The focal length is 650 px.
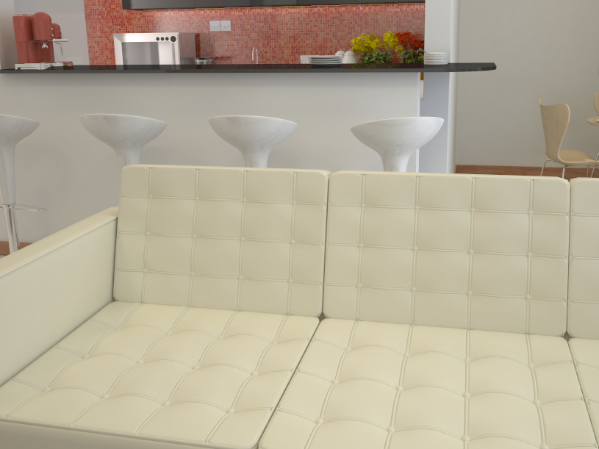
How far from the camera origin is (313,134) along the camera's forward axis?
364 cm

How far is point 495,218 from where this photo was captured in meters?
2.08

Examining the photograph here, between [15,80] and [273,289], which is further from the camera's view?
[15,80]

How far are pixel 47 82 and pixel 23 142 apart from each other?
16.9 inches

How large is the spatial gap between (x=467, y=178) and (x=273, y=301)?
0.78 metres

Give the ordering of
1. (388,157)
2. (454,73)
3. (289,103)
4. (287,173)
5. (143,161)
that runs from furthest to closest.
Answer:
1. (454,73)
2. (143,161)
3. (289,103)
4. (388,157)
5. (287,173)

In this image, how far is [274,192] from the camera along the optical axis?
227 cm

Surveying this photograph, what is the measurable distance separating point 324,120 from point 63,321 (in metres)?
1.93

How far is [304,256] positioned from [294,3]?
4.53 meters

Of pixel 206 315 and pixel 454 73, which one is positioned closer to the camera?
pixel 206 315

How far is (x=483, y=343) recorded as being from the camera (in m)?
2.01

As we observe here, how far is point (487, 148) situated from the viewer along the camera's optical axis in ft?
21.1

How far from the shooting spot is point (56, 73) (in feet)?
12.6

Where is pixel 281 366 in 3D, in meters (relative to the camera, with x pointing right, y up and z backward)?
(-0.05, -0.41, -1.93)

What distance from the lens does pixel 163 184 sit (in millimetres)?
2369

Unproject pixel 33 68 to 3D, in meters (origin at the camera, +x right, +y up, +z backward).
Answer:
(-1.59, 0.93, -3.91)

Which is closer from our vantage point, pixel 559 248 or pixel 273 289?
pixel 559 248

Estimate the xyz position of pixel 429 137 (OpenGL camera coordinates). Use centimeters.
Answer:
(62, 41, -307)

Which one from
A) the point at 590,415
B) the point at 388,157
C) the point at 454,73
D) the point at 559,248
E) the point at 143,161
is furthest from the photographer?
the point at 454,73

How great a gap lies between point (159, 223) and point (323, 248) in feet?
2.01

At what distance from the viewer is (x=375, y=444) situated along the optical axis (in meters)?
1.55

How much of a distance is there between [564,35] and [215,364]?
17.5ft

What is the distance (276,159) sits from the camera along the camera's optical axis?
374 cm
